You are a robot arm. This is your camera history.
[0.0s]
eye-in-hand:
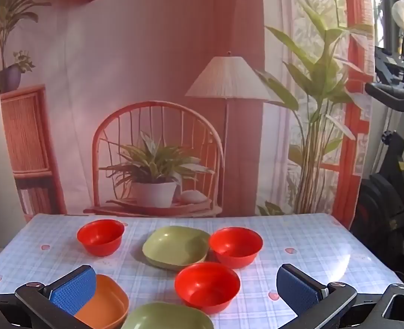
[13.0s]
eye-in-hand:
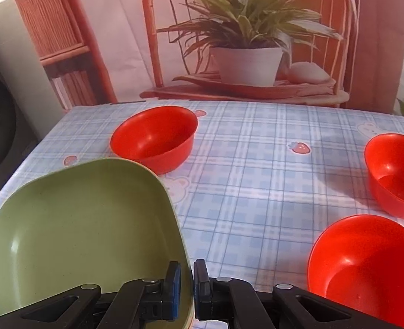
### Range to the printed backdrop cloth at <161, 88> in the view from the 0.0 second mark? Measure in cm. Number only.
77.5

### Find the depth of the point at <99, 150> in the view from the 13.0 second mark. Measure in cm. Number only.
43.7

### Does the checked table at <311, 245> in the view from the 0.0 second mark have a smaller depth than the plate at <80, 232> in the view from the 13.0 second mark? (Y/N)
N

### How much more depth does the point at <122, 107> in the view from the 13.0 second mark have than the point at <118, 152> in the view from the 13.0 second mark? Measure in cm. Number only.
19.7

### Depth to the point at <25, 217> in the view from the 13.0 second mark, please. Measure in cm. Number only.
17.2

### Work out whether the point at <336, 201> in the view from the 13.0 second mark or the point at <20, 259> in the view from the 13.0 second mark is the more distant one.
point at <336, 201> in the view from the 13.0 second mark

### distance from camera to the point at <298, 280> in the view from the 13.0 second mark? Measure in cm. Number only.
23.3

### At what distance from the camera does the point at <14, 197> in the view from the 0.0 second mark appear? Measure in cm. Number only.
127.0

